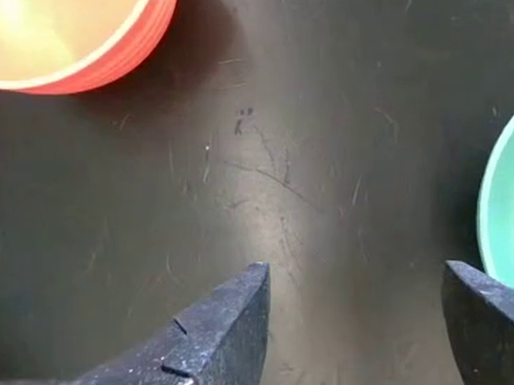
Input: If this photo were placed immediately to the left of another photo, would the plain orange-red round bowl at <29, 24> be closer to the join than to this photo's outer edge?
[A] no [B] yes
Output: [A]
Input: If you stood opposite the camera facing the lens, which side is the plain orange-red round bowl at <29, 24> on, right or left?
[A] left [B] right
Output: [B]
